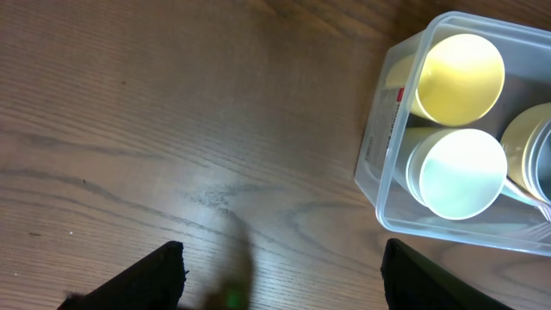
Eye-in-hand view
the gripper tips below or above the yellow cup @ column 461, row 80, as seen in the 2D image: below
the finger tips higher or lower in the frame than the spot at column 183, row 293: higher
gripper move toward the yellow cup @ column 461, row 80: right: 18 centimeters, up: 2 centimeters and forward: 20 centimeters
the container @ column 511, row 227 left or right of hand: right
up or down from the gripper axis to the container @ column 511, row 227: down
